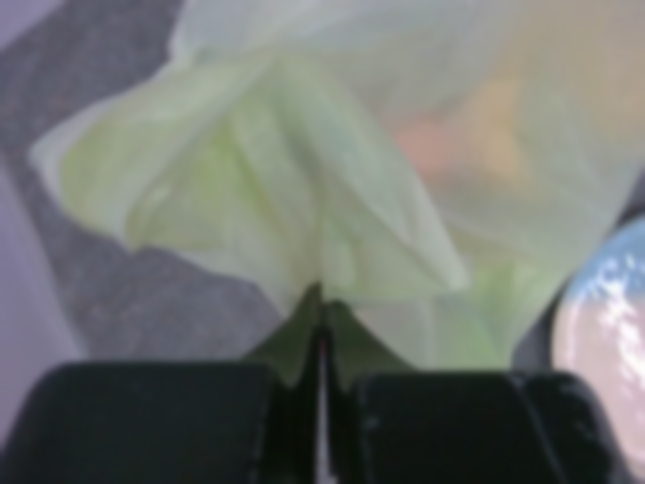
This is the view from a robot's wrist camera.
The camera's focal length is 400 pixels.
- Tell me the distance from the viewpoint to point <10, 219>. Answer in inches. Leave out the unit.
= 16.2
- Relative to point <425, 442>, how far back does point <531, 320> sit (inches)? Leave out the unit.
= 10.5
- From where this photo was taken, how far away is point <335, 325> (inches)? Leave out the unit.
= 4.1
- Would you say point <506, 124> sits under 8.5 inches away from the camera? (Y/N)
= N.
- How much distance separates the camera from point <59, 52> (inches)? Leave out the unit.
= 15.0
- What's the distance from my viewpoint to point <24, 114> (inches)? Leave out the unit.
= 15.6
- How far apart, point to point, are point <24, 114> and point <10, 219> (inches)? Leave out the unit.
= 4.3
